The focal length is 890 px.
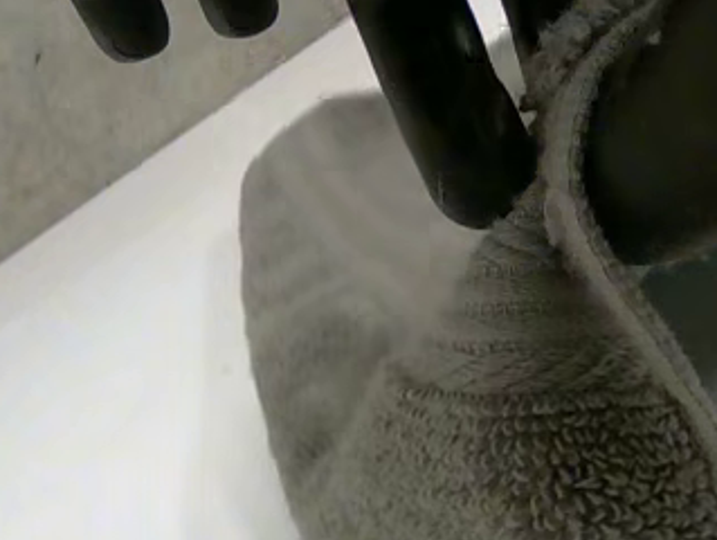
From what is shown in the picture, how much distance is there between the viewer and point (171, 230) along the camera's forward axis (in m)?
0.547

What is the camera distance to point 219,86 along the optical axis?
712 millimetres

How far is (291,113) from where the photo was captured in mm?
610

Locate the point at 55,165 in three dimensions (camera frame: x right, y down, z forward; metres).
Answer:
(-0.217, -0.076, 0.686)

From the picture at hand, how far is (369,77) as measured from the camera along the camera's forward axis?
1.927ft

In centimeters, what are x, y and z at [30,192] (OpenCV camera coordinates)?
(-23.4, -5.6, 68.4)

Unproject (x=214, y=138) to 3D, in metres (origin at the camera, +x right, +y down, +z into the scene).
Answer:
(-0.100, -0.094, 0.658)

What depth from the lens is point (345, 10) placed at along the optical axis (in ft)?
2.396

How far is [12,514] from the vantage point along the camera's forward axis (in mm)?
384

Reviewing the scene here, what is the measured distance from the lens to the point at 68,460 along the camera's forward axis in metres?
0.393

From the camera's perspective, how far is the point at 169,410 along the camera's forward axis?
0.380 meters

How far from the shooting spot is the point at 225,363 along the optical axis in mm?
385
